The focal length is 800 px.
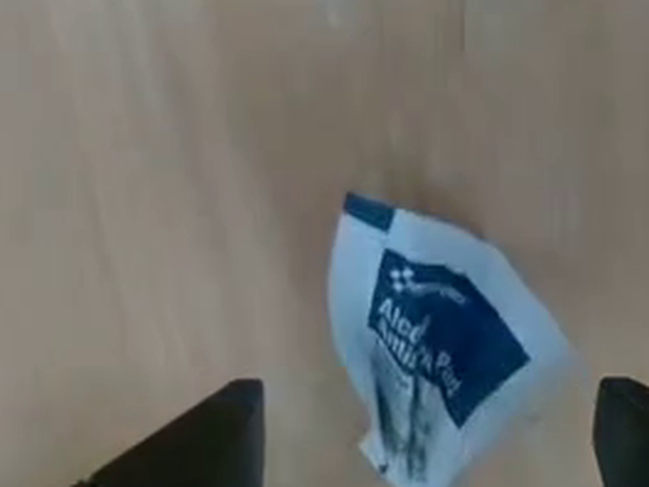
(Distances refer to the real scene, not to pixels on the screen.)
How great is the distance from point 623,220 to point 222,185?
0.059 metres

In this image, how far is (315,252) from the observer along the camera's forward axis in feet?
0.402

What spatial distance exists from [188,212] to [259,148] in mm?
16

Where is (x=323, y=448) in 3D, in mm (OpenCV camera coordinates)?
(0, 36, 140)

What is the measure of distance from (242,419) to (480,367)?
0.043 meters

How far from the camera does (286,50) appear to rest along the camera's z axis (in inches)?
4.31

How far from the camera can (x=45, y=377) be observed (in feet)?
0.465

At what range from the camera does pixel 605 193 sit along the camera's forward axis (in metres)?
0.112

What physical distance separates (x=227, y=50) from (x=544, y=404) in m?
0.075

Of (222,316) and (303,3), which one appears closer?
(303,3)

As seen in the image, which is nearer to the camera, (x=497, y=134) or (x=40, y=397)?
(x=497, y=134)

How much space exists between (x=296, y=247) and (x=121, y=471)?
5.3 cm

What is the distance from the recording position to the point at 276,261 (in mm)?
125

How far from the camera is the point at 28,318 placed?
137 millimetres

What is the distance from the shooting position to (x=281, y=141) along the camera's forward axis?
0.116 metres

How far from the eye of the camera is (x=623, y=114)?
0.107 metres

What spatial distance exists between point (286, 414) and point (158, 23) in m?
0.068

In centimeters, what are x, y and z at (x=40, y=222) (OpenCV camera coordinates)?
(-4.5, -0.3, 12.8)

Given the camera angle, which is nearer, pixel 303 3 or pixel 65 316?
pixel 303 3

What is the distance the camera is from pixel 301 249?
12.3 cm

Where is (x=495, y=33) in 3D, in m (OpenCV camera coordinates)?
(0.022, -0.028, 0.104)
